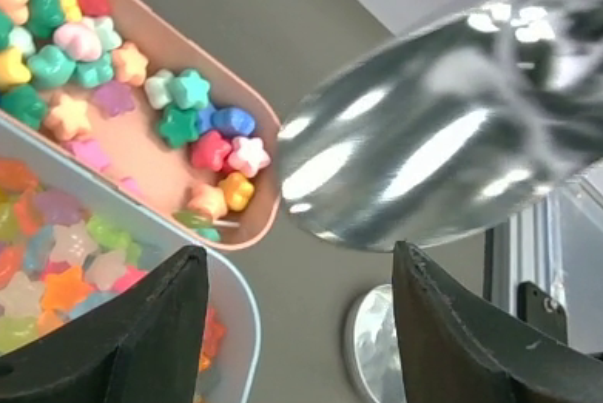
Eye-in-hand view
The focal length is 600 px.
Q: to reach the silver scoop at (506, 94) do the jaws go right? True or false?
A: True
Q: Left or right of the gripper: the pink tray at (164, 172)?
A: Left
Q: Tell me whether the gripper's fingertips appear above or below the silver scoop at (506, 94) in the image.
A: Below
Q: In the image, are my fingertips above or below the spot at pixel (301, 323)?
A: Above
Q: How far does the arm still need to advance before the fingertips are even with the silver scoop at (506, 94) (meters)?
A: ~0.034 m
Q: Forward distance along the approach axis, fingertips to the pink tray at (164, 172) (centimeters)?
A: ~13.4 cm
